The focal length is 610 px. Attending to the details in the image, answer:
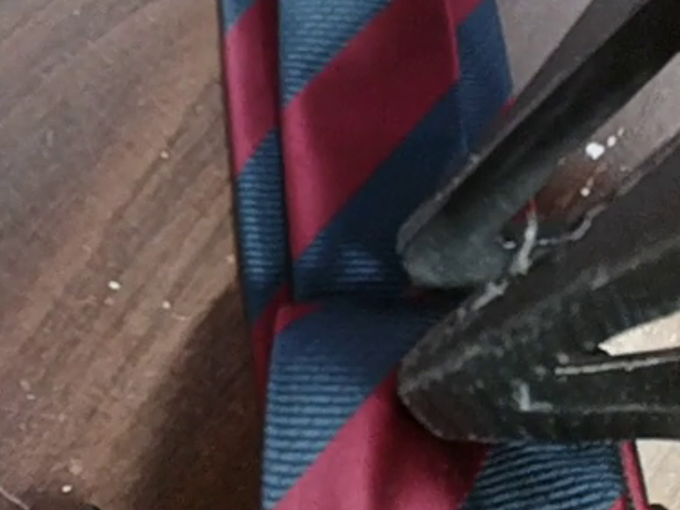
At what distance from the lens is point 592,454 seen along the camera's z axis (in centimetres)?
7.9

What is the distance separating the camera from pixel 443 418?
0.257 feet

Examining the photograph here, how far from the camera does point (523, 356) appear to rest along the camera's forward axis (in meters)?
0.067

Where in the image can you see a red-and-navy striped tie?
(365, 53)

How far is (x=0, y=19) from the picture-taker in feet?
0.373

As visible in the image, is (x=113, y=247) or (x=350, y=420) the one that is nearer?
(x=350, y=420)

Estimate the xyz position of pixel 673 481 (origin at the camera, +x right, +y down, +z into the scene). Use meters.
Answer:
(0.080, 0.055, 0.125)

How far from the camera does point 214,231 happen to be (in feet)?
0.379

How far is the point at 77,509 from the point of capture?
0.101 m

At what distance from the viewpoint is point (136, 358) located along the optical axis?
0.108 meters

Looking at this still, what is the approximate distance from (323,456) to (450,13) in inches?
3.78

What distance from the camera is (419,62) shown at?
0.396ft

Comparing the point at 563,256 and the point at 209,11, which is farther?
the point at 209,11

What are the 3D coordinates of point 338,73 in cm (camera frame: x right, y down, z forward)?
(0.0, -3.6, 11.8)

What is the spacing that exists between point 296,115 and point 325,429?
6.2 cm

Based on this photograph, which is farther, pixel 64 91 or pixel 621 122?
pixel 621 122

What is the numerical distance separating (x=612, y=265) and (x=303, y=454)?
4.6cm

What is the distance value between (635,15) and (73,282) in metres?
0.105
